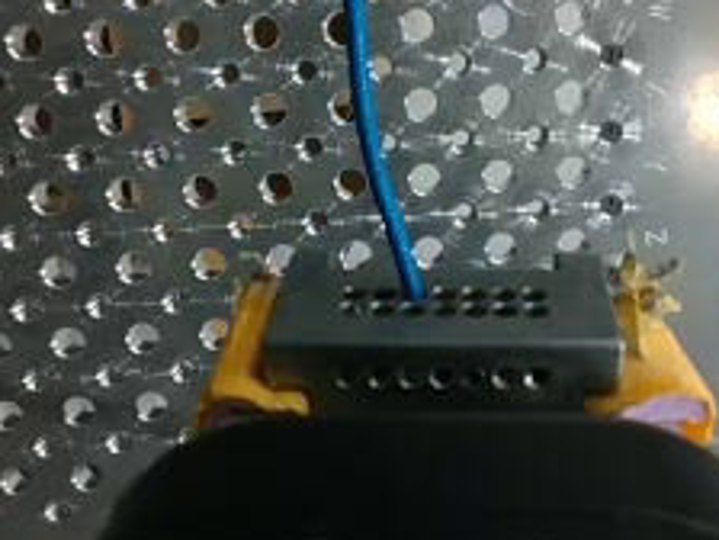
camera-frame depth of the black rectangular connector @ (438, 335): 11.6 cm.
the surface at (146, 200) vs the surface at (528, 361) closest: The surface at (528, 361).
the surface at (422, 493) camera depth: 8.2 cm.
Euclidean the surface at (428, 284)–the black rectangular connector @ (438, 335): 1.2 cm.
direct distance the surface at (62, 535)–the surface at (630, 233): 18.9 cm.
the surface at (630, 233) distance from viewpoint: 27.3 cm.
